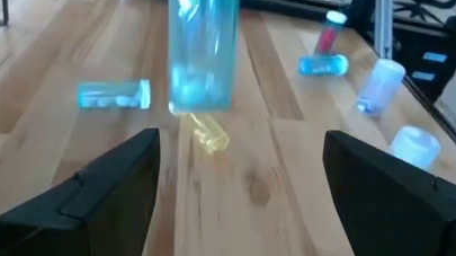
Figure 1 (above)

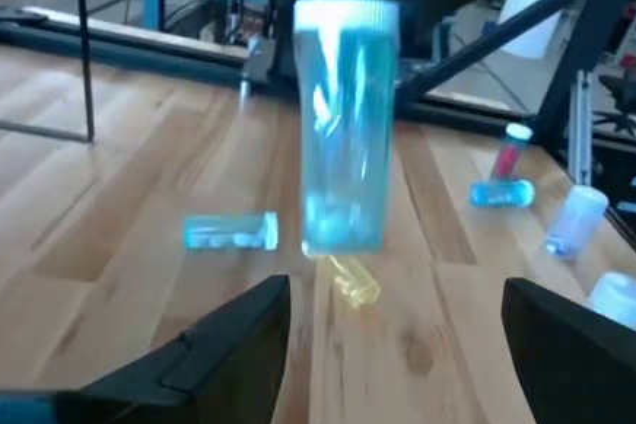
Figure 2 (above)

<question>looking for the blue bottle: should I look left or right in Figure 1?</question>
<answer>right</answer>
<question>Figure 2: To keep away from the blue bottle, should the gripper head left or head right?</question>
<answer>left</answer>
